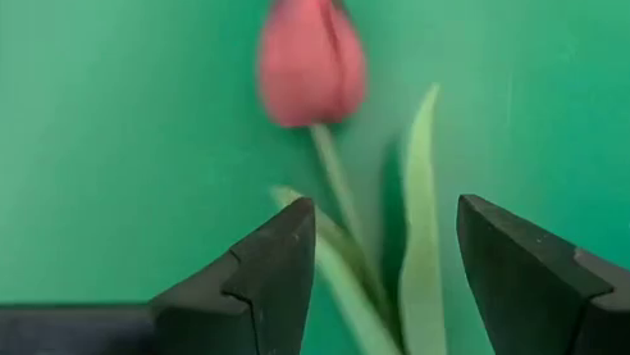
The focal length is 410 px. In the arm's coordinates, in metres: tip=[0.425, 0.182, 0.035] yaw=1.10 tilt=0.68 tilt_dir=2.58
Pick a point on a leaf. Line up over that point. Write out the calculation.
Leaf: at (420, 278)
Where the gripper would land: (364, 231)
Offset right in the image ≈ 0.019 m
Offset up in the image ≈ -0.015 m
Image right, in the arm's axes = (cos(yaw), sin(yaw)) = (cos(1.10), sin(1.10)) = (0.454, 0.891)
Image up, in the arm's axes = (-sin(yaw), cos(yaw)) = (-0.891, 0.454)
Move = offset right × image right + offset up × image up = 0.019 × (0.454, 0.891) + (-0.015) × (-0.891, 0.454) = (0.022, 0.010) m
New position = tip + move = (0.425, 0.182) + (0.022, 0.010) = (0.447, 0.192) m
Length of the move = √(0.022² + 0.010²) = 0.024 m
Lined up to begin with (within 0.02 m)? 0.024 ≥ 0.02, so no
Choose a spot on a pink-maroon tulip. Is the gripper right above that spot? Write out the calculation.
Pink-maroon tulip: at (311, 57)
Where the gripper would land: (364, 231)
Offset right in the image ≈ -0.019 m
Offset up in the image ≈ 0.052 m
Image right, in the arm's axes = (cos(yaw), sin(yaw)) = (cos(1.10), sin(1.10)) = (0.454, 0.891)
Image up, in the arm's axes = (-sin(yaw), cos(yaw)) = (-0.891, 0.454)
Move = offset right × image right + offset up × image up = -0.019 × (0.454, 0.891) + 0.052 × (-0.891, 0.454) = (-0.055, 0.007) m
New position = tip + move = (0.425, 0.182) + (-0.055, 0.007) = (0.370, 0.189) m
Length of the move = √((-0.055)² + 0.007²) = 0.055 m
Lined up (within 0.02 m)? 0.055 ≥ 0.02, so no
